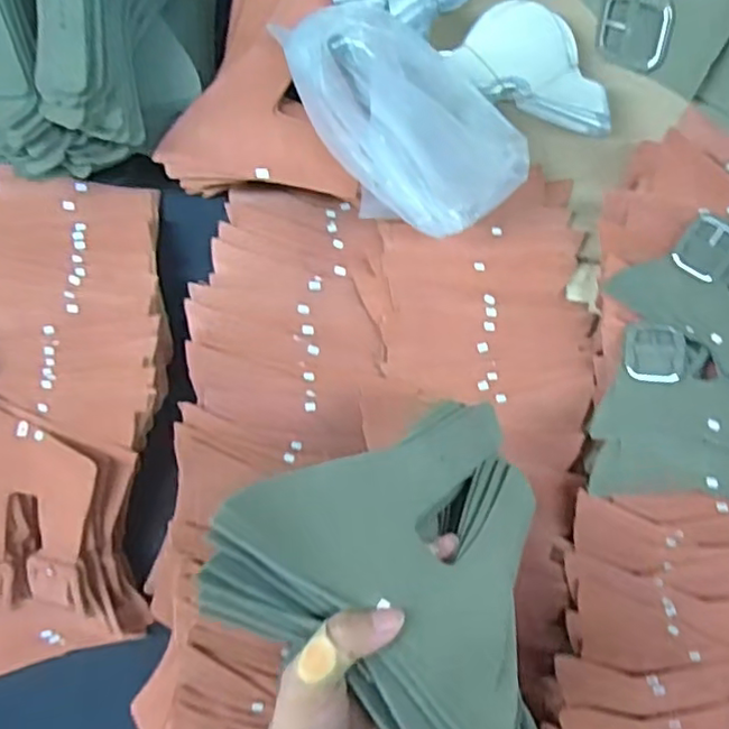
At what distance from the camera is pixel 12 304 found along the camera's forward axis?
23.88 inches

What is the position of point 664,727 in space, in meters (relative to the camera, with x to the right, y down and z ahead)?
(0.232, 0.279, 0.498)

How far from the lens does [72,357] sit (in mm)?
594

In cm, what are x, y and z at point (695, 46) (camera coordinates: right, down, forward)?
(19.1, -18.4, 35.3)

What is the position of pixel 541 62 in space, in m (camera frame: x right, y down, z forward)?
(0.150, -0.256, 0.540)

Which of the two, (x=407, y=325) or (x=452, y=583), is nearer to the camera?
(x=452, y=583)

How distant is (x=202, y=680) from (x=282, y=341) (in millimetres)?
256

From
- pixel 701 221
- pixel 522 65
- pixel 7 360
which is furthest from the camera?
pixel 7 360

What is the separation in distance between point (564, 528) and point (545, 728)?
15.4 cm

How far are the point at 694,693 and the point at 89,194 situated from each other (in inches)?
25.10

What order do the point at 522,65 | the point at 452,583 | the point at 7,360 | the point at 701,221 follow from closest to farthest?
1. the point at 452,583
2. the point at 701,221
3. the point at 522,65
4. the point at 7,360

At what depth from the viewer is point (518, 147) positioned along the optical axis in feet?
1.72

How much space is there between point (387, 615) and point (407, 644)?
0.02 meters

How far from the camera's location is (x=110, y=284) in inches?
23.27

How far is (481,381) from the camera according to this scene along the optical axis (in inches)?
21.81

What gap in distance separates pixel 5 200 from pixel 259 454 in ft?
1.04

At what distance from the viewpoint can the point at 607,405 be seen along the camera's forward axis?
1.588 ft

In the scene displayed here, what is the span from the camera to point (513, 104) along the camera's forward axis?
0.57 metres

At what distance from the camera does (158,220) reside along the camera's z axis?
0.61 metres

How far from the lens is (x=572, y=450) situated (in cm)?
53.2

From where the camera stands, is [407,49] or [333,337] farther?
[333,337]

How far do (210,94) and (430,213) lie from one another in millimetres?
183
